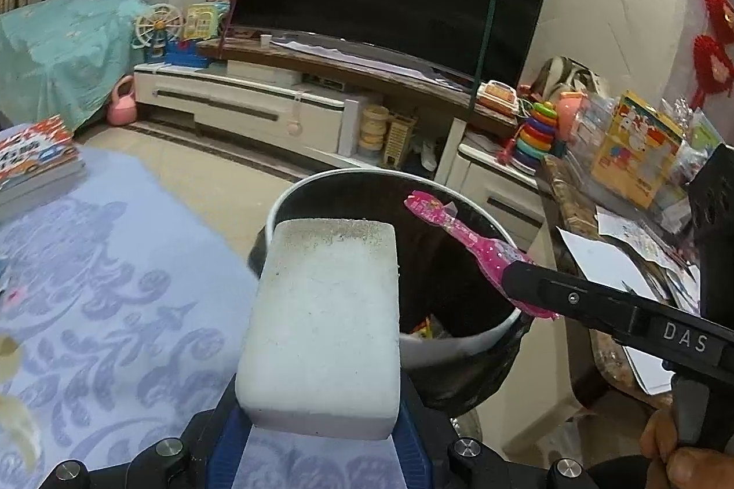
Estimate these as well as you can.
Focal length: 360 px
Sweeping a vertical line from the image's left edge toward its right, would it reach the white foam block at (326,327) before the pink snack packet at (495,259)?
yes
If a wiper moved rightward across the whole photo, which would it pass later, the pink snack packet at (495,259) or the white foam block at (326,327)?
the pink snack packet
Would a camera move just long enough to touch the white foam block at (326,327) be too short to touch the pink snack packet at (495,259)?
yes
